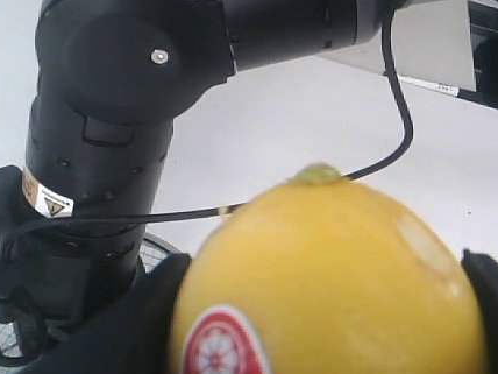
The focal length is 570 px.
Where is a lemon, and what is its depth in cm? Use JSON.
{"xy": [334, 283], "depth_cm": 8.5}
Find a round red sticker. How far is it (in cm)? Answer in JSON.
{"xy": [227, 366], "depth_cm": 8.3}
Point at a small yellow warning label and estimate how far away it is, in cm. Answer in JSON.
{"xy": [43, 195], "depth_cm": 26.1}
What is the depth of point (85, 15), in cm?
20.9
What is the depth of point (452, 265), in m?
0.098
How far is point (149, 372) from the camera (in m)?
0.088
